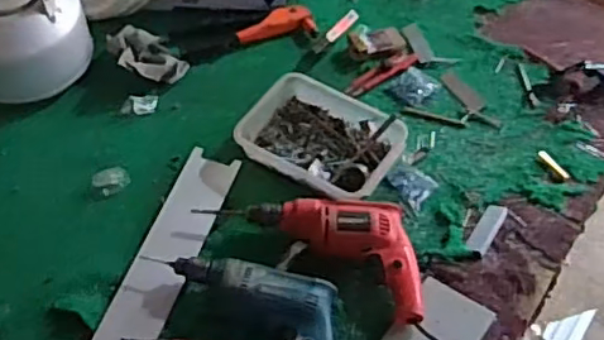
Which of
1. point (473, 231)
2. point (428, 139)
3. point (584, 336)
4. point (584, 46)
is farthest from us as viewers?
point (584, 336)

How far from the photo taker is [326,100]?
111.4 centimetres

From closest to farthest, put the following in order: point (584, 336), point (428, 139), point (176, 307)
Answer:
point (176, 307) → point (428, 139) → point (584, 336)

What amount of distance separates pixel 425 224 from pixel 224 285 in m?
0.31

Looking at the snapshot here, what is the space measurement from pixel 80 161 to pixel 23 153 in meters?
0.09

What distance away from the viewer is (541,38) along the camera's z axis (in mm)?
1285

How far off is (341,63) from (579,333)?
0.89 m

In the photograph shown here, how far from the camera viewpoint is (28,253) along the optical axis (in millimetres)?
936

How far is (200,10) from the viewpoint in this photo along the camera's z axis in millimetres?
1257

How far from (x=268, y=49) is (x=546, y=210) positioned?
51.1 cm

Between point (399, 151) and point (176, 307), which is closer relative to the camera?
point (176, 307)

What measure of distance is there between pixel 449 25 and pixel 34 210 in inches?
30.47

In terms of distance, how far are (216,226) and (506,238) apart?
40.5 cm

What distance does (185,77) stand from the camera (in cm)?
117.2

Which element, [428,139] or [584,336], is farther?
[584,336]

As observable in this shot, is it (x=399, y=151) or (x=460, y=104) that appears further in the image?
(x=460, y=104)

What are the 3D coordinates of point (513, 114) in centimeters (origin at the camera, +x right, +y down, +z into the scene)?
(33.6, -8.8, 116.7)

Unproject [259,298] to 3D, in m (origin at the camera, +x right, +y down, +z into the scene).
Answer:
(-0.053, 0.160, 0.879)

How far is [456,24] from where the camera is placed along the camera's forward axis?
4.287ft

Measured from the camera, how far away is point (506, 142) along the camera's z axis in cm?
113.0

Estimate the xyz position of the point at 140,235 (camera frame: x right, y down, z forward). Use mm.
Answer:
(-221, 90, 974)

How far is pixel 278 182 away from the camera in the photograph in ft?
3.38

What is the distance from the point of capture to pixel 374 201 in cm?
99.5
